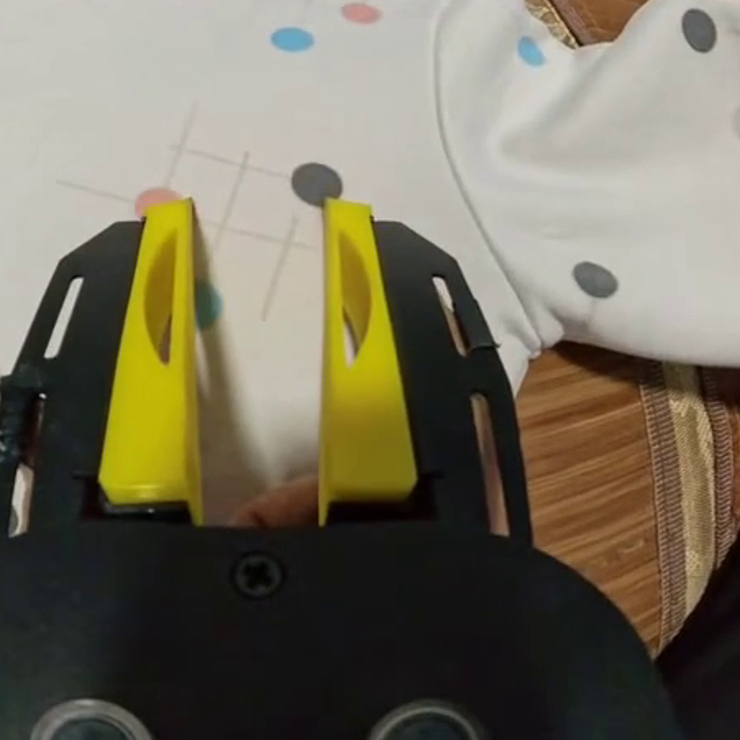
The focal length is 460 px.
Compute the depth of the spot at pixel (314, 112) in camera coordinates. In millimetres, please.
Approx. 191 millimetres
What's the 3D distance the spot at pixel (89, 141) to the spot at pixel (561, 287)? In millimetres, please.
Approx. 219 millimetres
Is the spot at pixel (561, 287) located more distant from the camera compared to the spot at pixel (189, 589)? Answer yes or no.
Yes
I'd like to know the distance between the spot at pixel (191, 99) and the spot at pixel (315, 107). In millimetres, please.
Approx. 62 millimetres
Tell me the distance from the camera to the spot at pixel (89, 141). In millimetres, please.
Approx. 169 millimetres
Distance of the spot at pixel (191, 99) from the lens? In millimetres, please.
Approx. 181 millimetres
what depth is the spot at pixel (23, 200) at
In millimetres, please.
Approx. 160 millimetres
